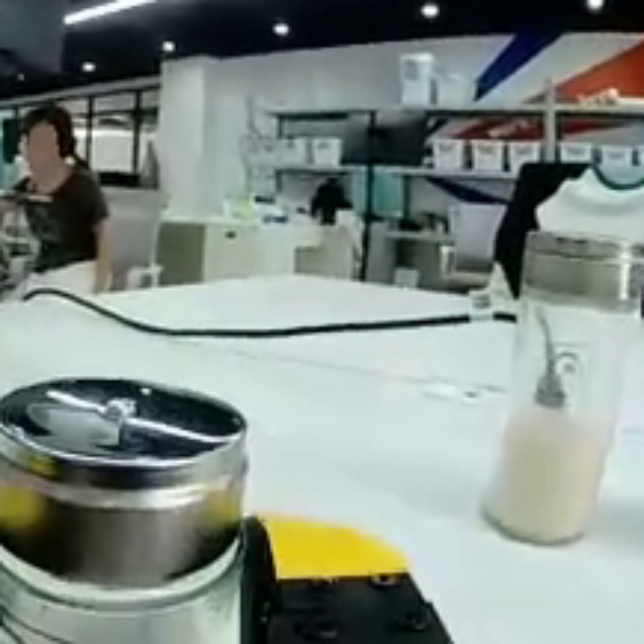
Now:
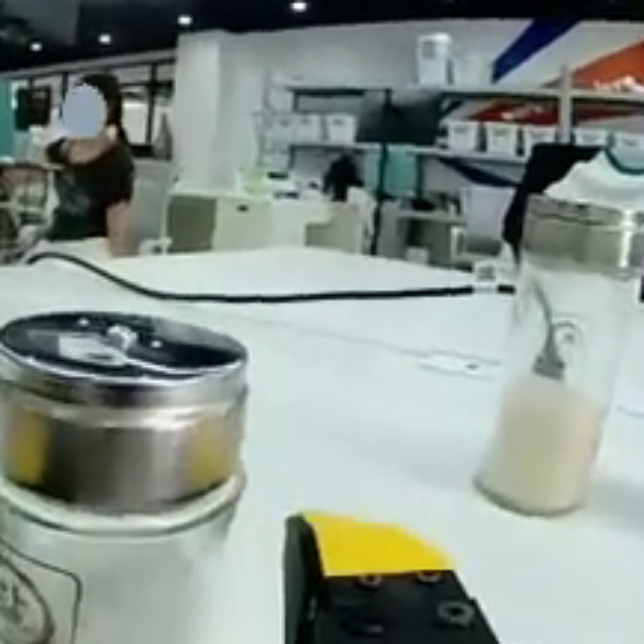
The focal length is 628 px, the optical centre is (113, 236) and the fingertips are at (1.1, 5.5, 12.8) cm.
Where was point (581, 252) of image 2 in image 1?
[581, 286]
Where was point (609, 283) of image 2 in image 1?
[609, 315]
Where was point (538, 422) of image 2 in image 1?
[542, 453]
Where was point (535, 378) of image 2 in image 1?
[537, 408]
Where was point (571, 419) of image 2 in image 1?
[574, 449]
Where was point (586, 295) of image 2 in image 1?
[585, 325]
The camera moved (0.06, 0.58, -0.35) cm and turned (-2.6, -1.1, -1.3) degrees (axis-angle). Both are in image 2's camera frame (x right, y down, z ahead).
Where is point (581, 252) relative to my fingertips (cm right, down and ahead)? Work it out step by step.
Same point in image 1: (581, 286)
Lens distortion: too large to triangulate
Estimated depth ≈ 17.5 cm
Right of the camera ≈ 16.4 cm
Down from the camera ≈ 0.6 cm
From the fingertips = (right, down, depth) − fingertips = (16.4, 0.6, 17.5) − (1.1, 5.5, 12.8) = (15.3, -4.9, 4.7) cm
Would closing now pinch that exact spot? no
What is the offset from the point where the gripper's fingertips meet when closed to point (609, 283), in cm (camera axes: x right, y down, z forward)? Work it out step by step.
Same point in image 1: (609, 315)
Lens distortion: too large to triangulate
Estimated depth ≈ 17.0 cm
Right of the camera ≈ 17.5 cm
Down from the camera ≈ 1.6 cm
From the fingertips = (right, down, depth) − fingertips = (17.5, 1.6, 17.0) − (1.1, 5.5, 12.8) = (16.4, -3.9, 4.2) cm
Would closing now pinch that exact spot? no
